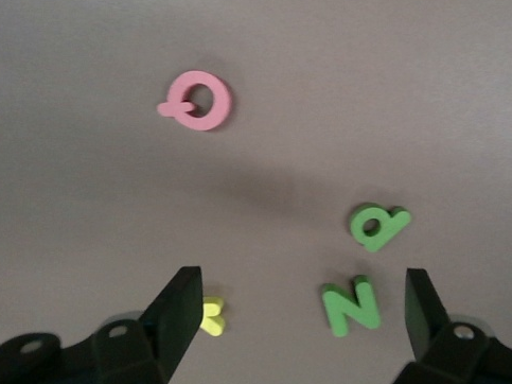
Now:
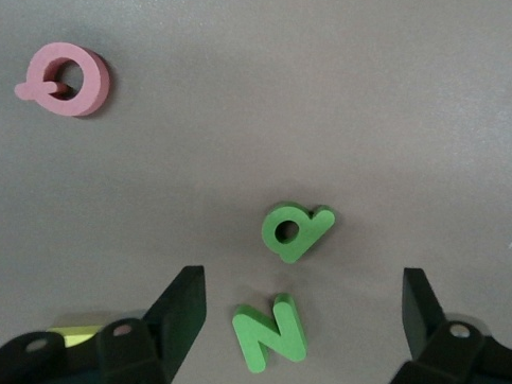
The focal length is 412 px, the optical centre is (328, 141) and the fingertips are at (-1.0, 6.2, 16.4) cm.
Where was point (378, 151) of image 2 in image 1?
[446, 164]
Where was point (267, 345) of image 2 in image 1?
[350, 315]
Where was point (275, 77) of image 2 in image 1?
[365, 103]
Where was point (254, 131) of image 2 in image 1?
[347, 145]
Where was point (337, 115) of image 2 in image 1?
[414, 134]
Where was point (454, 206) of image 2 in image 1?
[503, 210]
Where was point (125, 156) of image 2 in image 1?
[241, 163]
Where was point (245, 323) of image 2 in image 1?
[333, 297]
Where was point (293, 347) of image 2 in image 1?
[369, 317]
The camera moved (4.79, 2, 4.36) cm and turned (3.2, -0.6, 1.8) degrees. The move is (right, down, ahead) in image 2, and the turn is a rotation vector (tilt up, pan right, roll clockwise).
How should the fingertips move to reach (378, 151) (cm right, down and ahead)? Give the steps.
Match in image 1: (446, 164)
Lens distortion: small
With the camera's turn undone = (446, 164) rotated by (-3.2, 0.6, -1.8) degrees = (452, 183)
Disparity in x = 452 − 378 = 74 px
Pixels from centre = 452 − 328 = 124 px
Depth = (focal length × move right − pixels from centre × move ahead) / disparity = (412 × 4.79 − 124 × 4.36) / 74 = (1973.48 − 540.64) / 74 = 1432.84 / 74 = 19.4 cm
Right of the camera = (x − centre x) × depth / focal length = (378 − 328) × 19.4 / 412 = 2.4 cm
Down from the camera = (y − centre y) × depth / focal length = (151 − 141) × 19.4 / 412 = 0.5 cm
Offset = (right, down, depth) − fingertips = (2.4, 0.5, 19.4) − (-1.0, 6.2, 16.4) = (3.4, -5.7, 3.0) cm
Between the fingers? no
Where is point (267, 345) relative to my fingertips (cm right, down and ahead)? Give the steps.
Match in image 1: (350, 315)
Lens distortion: small
With the camera's turn undone = (350, 315) rotated by (-3.2, 0.6, -1.8) degrees = (361, 342)
Disparity in x = 361 − 267 = 94 px
Pixels from centre = 361 − 328 = 33 px
Depth = (focal length × move right − pixels from centre × move ahead) / disparity = (412 × 4.79 − 33 × 4.36) / 94 = (1973.48 − 143.88) / 94 = 1829.6 / 94 = 19.5 cm
Right of the camera = (x − centre x) × depth / focal length = (267 − 328) × 19.5 / 412 = -2.9 cm
Down from the camera = (y − centre y) × depth / focal length = (345 − 141) × 19.5 / 412 = 9.7 cm
Offset = (right, down, depth) − fingertips = (-2.9, 9.7, 19.5) − (-1.0, 6.2, 16.4) = (-1.9, 3.5, 3.1) cm
Between the fingers? no
